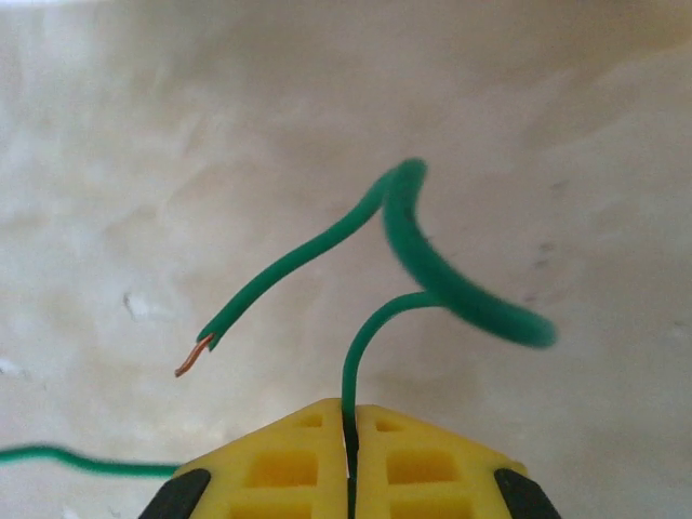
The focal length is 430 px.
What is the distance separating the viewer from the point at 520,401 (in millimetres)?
120

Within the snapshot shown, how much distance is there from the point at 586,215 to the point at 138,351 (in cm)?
13.7

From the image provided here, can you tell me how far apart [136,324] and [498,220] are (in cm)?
11.2

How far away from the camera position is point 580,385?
0.118 metres

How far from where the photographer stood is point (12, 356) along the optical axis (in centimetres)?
13.7

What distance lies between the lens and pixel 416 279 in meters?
0.120

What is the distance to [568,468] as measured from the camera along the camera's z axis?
4.75 inches

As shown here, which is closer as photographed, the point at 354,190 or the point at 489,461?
the point at 489,461

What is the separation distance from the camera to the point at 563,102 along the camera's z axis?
111 millimetres

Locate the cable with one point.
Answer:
(431,271)

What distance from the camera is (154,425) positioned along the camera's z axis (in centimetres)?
13.4

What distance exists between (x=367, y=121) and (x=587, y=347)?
0.286ft

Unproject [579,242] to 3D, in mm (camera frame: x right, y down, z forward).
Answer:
(63, -6, 114)

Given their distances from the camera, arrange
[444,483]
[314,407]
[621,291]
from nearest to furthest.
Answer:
1. [444,483]
2. [314,407]
3. [621,291]

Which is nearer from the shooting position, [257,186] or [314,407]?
[314,407]

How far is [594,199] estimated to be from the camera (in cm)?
11.3

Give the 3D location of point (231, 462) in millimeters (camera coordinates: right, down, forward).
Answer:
(-18, 31, 66)

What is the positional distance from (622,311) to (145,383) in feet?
0.464
